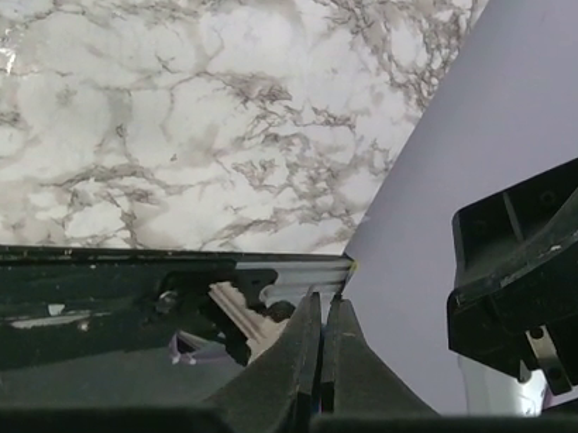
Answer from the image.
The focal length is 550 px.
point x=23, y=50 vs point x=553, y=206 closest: Point x=553, y=206.
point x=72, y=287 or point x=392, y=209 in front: Point x=72, y=287.
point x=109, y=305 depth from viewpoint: 24.4 inches.
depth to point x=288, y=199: 29.1 inches.
